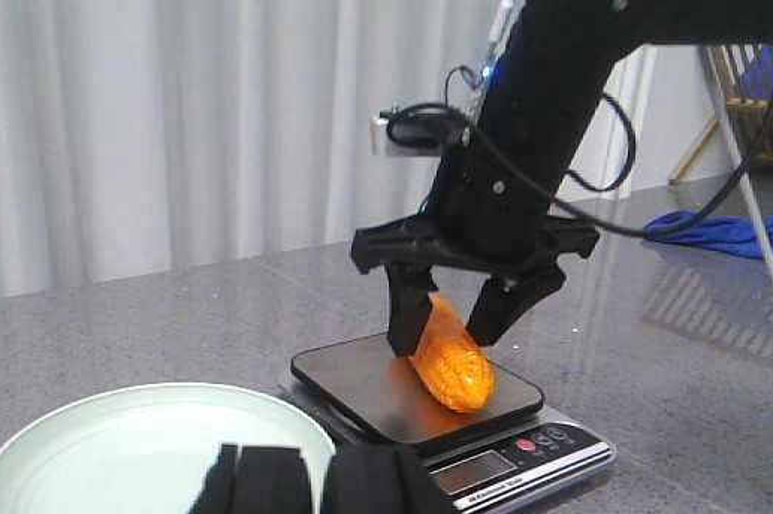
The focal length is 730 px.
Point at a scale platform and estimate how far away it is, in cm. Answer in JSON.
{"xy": [504, 456], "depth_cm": 45.3}
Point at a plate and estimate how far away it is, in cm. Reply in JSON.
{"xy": [91, 486], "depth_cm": 43.9}
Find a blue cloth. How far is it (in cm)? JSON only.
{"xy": [730, 235], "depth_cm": 96.1}
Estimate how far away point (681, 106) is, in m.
1.260
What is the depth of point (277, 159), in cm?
87.8
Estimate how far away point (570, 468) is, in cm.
44.7
